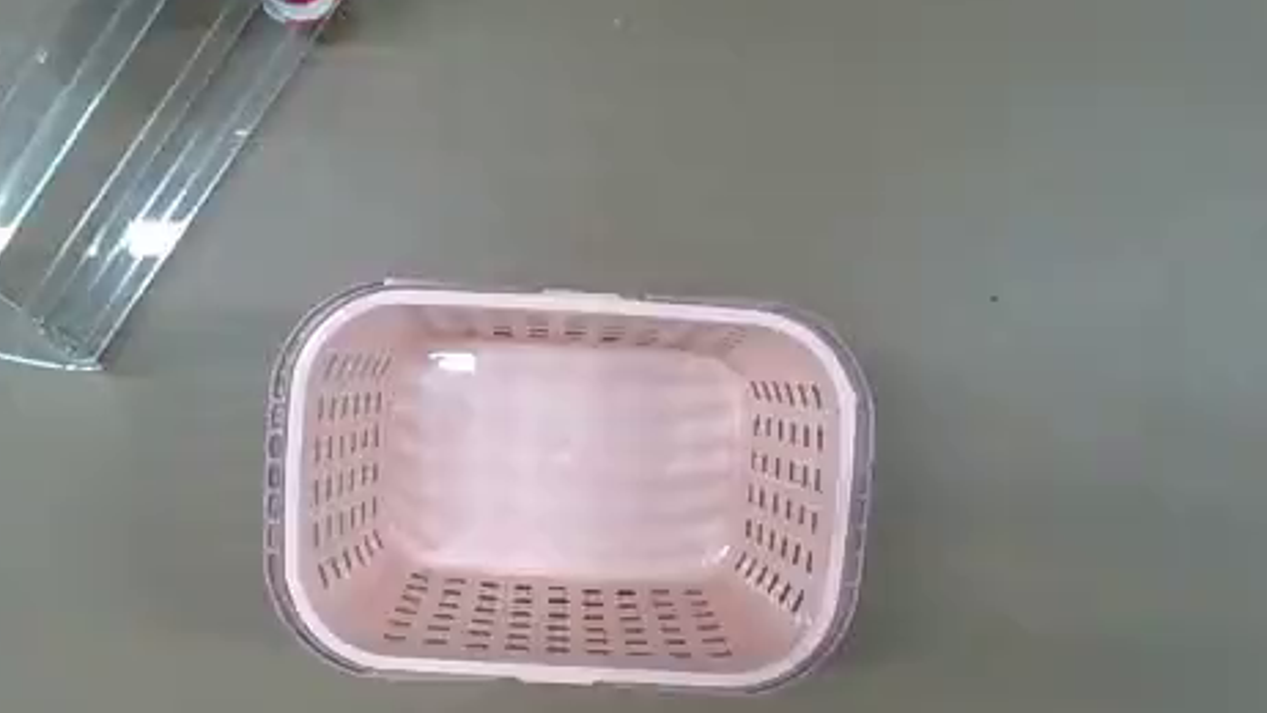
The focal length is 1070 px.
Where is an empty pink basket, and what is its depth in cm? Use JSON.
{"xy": [571, 665], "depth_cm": 55.4}
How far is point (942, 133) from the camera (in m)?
0.686
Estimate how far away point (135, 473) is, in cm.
70.1
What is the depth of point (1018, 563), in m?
0.721
